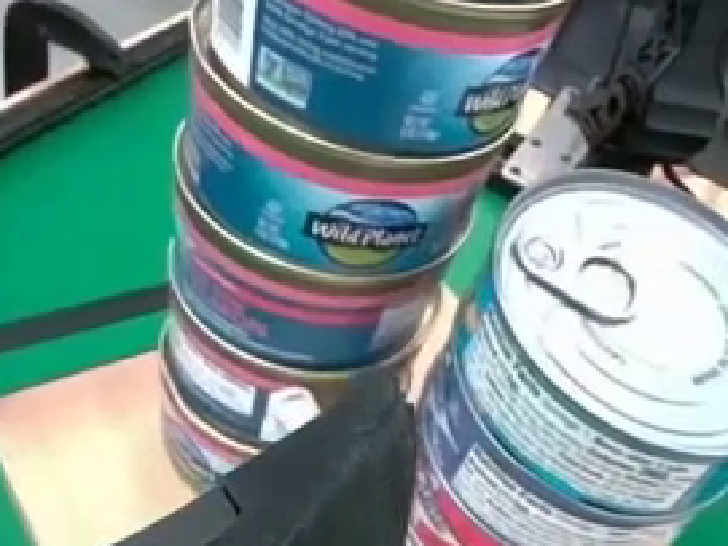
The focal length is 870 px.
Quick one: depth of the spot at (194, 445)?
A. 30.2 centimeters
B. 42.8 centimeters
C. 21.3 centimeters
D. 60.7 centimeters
A
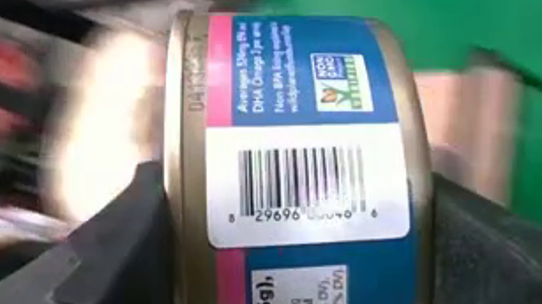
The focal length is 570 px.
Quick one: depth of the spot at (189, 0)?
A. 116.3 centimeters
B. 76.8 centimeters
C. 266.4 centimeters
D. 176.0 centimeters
B
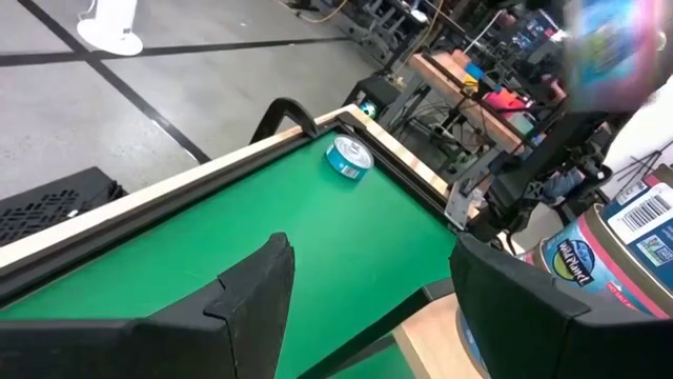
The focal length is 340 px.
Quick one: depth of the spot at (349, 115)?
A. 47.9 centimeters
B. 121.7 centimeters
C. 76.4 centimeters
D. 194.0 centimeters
C
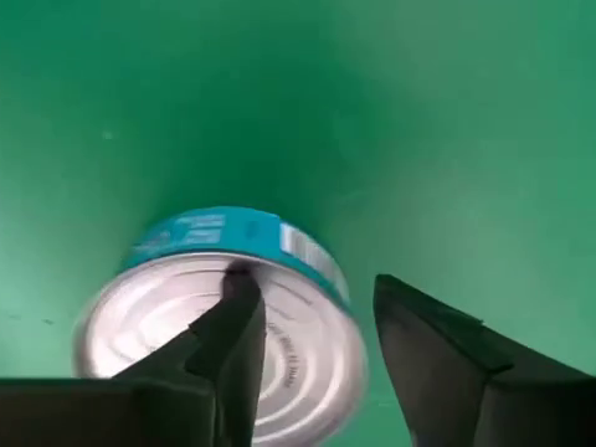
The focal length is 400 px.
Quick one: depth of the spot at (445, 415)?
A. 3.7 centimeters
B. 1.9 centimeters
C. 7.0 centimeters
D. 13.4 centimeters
C
